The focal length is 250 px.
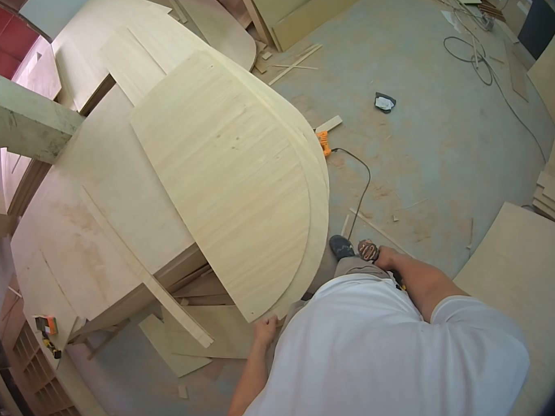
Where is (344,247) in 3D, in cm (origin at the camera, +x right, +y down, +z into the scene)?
(38.2, 21.9, 136.5)

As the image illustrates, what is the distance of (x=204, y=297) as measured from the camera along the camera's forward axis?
1518mm

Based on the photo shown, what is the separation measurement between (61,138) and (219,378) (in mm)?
2058

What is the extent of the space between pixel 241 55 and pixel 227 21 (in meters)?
0.433

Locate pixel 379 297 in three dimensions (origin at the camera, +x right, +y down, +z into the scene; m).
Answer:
(0.193, 0.162, 0.412)

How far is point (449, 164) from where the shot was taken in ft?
4.478

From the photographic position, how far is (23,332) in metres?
1.467

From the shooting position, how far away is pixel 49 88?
1.516m

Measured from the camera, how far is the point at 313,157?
3.038ft

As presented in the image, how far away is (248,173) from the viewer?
3.109 feet

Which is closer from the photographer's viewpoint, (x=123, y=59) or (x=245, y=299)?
(x=245, y=299)

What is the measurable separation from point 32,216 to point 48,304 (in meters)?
0.772

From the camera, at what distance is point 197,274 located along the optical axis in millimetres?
1495

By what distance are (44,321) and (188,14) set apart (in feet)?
9.702

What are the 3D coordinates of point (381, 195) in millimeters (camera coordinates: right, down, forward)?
(633, -64, 1413)

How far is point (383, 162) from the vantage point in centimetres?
143.5

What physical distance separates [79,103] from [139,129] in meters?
1.181

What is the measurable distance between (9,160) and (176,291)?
103.69 inches

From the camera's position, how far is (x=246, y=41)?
5.142 feet
